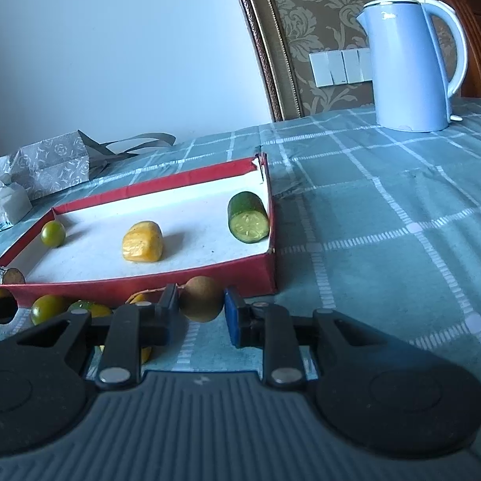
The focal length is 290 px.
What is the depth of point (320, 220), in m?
0.252
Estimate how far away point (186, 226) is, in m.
0.308
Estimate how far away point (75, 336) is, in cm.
7.0
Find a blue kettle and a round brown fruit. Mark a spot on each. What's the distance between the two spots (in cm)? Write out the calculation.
Blue kettle: at (413, 90), depth ≈ 35.3 cm
Round brown fruit: at (201, 300), depth ≈ 12.5 cm
Difference in the image plane ≈ 42.8 cm
Depth difference = 35.3 - 12.5 = 22.8 cm
Total distance = √(difference in the image plane² + depth difference²) = √(42.8² + 22.8²) = 48.5 cm
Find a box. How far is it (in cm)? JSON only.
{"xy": [188, 204], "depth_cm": 35.2}
